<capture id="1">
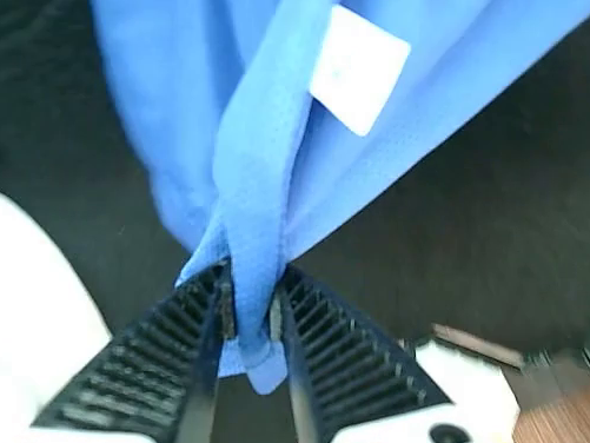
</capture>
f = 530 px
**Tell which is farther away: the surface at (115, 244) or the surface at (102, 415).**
the surface at (115, 244)

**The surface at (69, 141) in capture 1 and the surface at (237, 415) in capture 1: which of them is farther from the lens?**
the surface at (237, 415) in capture 1

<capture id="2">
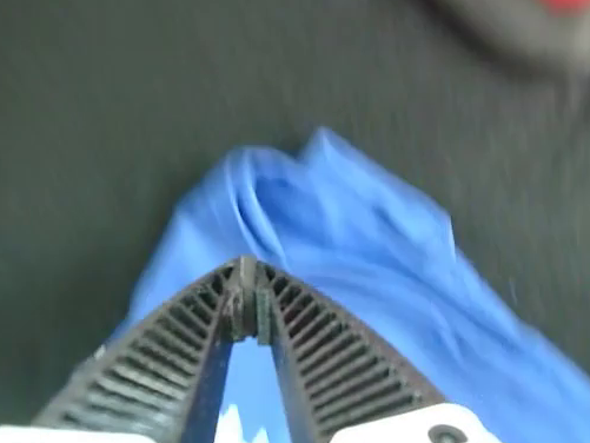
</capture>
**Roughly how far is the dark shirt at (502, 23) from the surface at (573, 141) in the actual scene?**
1.7 in

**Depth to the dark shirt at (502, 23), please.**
6.6 in

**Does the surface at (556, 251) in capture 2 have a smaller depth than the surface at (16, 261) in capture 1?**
yes

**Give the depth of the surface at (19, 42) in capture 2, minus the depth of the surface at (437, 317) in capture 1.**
-2.0 in

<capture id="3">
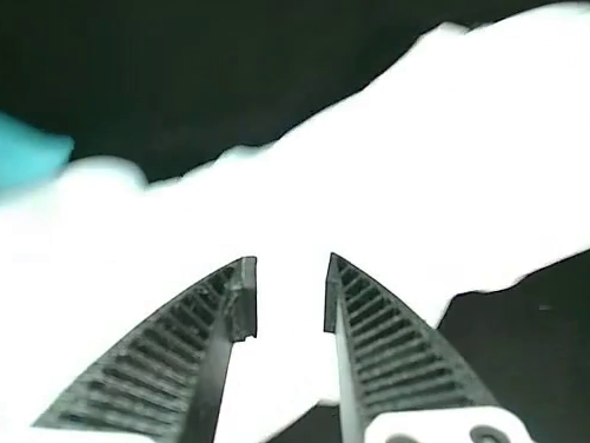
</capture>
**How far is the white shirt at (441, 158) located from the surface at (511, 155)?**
1.2 in

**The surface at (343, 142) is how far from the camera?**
9.3 in

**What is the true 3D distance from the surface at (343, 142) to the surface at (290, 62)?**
1.7 in

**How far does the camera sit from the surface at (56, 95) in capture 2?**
7.6 in

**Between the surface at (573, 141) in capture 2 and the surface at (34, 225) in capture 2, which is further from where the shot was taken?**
the surface at (34, 225) in capture 2

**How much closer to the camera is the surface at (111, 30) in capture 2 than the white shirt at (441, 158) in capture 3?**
1.7 in

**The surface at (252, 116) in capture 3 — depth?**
9.5 in

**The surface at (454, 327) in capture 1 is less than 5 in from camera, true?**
no

